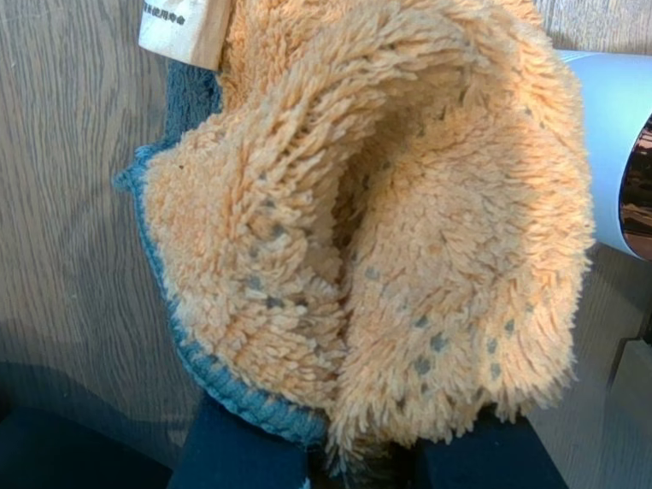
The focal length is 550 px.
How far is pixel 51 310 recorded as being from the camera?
1.492 ft

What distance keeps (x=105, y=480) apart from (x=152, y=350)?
11.1 cm

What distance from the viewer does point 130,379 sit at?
0.486 m

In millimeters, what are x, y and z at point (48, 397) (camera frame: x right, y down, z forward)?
(-262, 144, 492)

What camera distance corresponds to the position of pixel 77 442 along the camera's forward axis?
1.431ft

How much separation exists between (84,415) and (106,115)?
0.288 metres

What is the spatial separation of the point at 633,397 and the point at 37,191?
0.530m

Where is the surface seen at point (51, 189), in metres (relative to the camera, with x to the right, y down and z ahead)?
(-0.215, -0.043, 0.412)

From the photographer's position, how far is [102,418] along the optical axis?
0.503 m

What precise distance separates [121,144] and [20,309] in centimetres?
18.0

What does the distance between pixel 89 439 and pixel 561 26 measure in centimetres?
48.7

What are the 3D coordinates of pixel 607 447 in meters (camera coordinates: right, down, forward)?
(0.280, 0.203, 0.558)

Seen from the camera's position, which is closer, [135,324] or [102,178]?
[102,178]

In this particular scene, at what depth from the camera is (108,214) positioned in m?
0.422

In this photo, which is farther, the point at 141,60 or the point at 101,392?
the point at 101,392

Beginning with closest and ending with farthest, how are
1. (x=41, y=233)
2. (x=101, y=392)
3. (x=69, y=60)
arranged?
(x=69, y=60)
(x=41, y=233)
(x=101, y=392)

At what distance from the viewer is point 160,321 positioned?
18.19 inches

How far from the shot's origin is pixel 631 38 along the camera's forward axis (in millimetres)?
393

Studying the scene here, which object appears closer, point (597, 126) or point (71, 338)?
point (597, 126)

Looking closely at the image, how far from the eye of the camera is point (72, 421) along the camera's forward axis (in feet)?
1.497

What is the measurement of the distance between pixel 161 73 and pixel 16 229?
0.582 ft

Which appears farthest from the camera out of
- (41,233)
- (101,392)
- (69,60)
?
(101,392)

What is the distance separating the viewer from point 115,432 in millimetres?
510
